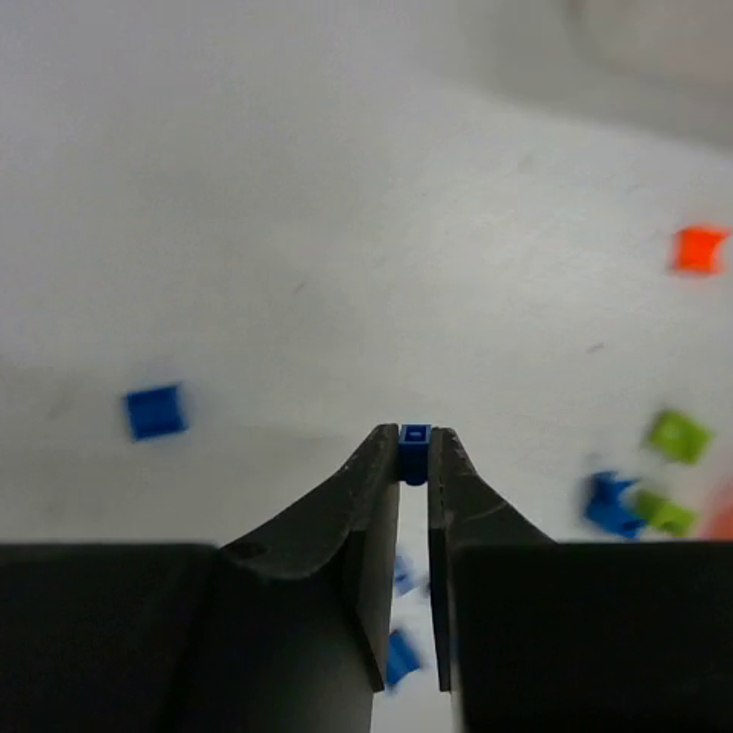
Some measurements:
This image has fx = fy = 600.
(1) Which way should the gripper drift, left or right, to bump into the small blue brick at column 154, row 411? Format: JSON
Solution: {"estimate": "left"}
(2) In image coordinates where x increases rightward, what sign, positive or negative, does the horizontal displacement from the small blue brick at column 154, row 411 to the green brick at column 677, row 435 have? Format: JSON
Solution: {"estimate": "positive"}
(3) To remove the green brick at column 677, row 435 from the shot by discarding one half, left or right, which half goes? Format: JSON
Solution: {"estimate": "right"}
